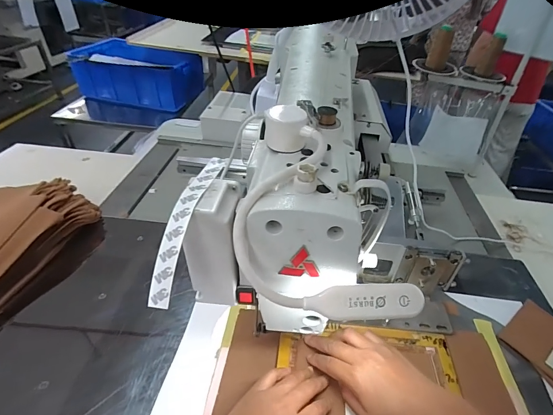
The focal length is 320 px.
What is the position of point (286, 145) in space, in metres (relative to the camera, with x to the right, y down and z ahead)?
(0.011, -0.060, 0.312)

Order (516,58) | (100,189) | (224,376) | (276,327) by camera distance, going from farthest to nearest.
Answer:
(516,58)
(100,189)
(224,376)
(276,327)

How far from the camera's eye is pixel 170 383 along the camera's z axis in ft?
1.288

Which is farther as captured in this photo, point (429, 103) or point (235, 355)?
point (429, 103)

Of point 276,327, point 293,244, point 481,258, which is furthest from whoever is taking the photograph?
point 481,258

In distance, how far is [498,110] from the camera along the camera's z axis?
2.921ft

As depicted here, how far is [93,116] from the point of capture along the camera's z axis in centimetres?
170.0

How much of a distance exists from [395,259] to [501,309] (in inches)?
8.03

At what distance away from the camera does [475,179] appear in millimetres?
1012

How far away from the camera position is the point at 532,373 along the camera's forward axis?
39.2cm

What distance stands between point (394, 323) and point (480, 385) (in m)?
0.135

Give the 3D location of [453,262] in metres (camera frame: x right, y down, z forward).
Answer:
(0.250, 0.078, 0.425)

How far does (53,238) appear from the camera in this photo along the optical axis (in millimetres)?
527

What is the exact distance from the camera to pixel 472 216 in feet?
2.475

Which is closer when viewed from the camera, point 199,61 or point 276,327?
point 276,327

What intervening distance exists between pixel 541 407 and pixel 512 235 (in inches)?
14.87

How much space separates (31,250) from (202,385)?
1.045 ft

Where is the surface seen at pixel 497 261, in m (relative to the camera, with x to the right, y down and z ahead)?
(0.402, 0.098, 0.540)

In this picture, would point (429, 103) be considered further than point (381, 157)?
Yes

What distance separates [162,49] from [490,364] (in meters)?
1.772

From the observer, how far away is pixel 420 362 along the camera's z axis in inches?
16.00

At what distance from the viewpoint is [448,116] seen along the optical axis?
0.991 meters

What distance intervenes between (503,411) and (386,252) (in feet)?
0.783
